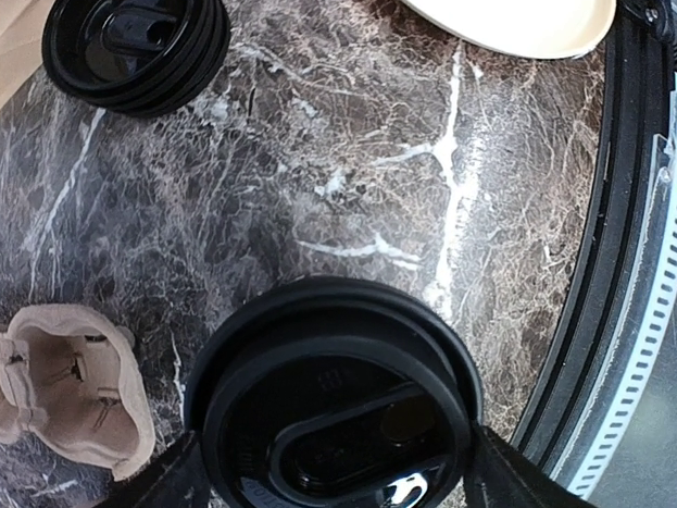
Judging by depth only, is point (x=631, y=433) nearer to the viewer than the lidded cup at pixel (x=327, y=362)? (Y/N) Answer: N
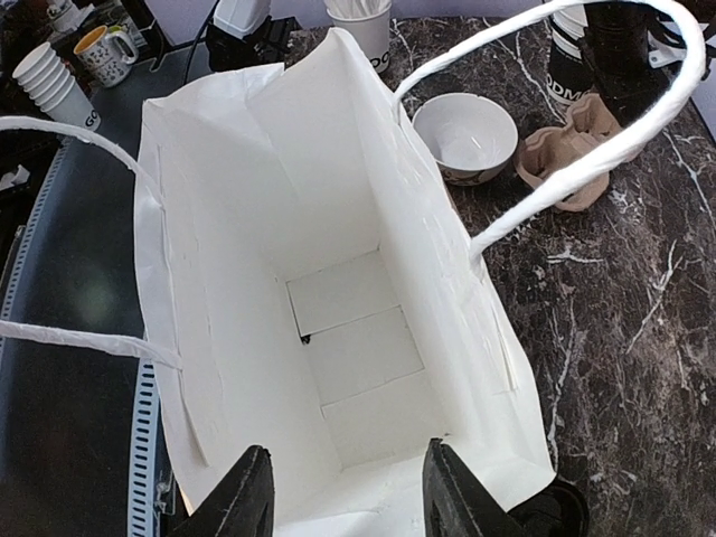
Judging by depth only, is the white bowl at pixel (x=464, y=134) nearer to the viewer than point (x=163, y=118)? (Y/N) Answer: N
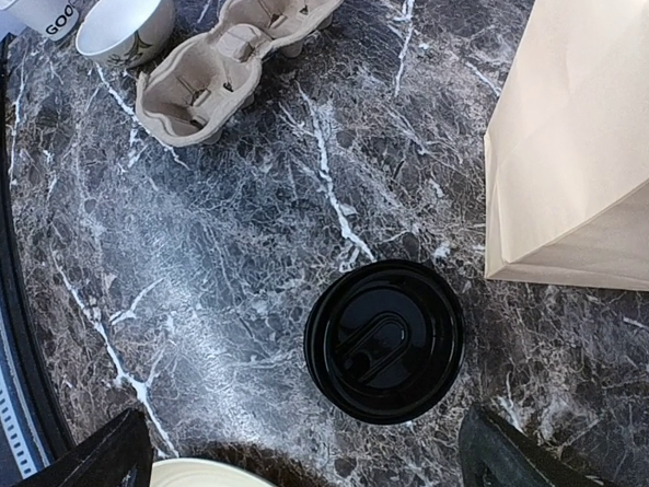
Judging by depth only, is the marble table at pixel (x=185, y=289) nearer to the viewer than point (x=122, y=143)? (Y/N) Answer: Y
